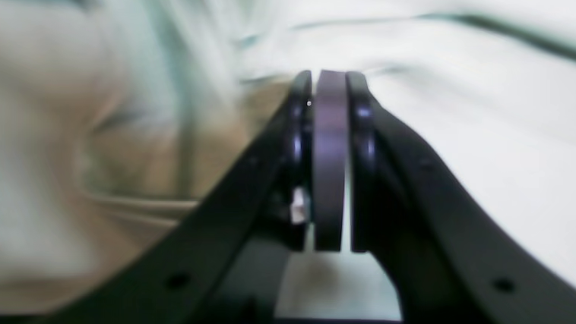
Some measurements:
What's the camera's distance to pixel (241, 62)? 0.141 m.
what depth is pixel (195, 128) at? 0.149 m.
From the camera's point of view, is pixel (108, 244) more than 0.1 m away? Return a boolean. True
